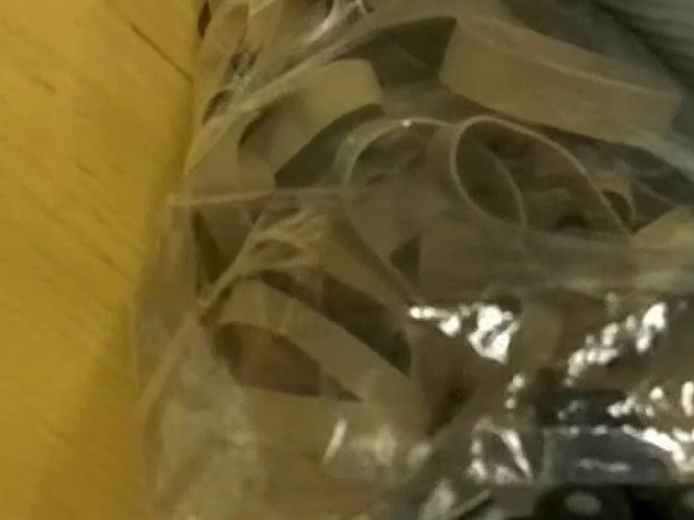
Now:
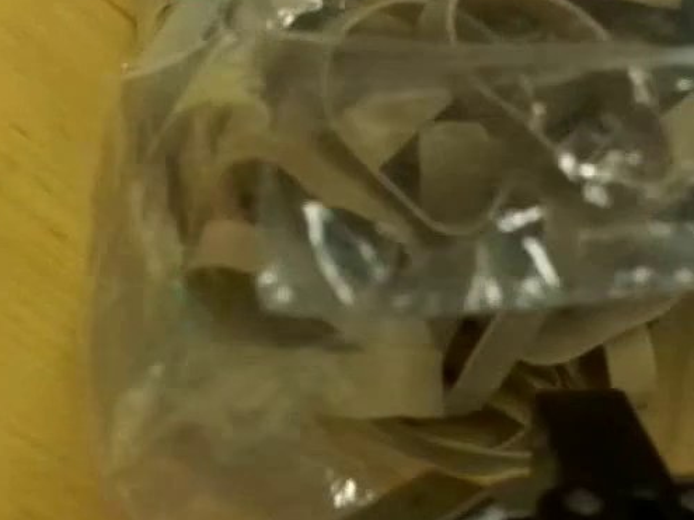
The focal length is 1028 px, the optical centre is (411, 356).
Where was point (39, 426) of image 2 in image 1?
[75, 427]
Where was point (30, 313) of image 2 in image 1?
[76, 327]
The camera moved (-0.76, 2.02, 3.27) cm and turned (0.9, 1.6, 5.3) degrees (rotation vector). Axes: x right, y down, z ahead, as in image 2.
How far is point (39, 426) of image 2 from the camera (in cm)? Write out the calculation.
In image 1: (75, 427)
Lens distortion: small
Without the rotation = (75, 427) rotated by (-0.9, -1.6, -5.3) degrees = (51, 476)
Parallax in y = 476 − 426 = 50 px
Pixels from centre = 476 − 356 = 120 px
Depth = (focal length × move down − pixels from centre × move ahead) ÷ parallax = (1028 × 2.02 − 120 × 3.27) ÷ 50 = (2076.56 − 392.4) ÷ 50 = 1684.16 ÷ 50 = 33.7 cm
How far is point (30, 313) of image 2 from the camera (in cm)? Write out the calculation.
In image 1: (76, 327)
Lens distortion: small
Without the rotation = (76, 327) rotated by (-0.9, -1.6, -5.3) degrees = (43, 376)
Parallax in y = 376 − 313 = 63 px
Pixels from centre = 376 − 356 = 20 px
Depth = (focal length × move down − pixels from centre × move ahead) ÷ parallax = (1028 × 2.02 − 20 × 3.27) ÷ 63 = (2076.56 − 65.4) ÷ 63 = 2011.16 ÷ 63 = 31.9 cm
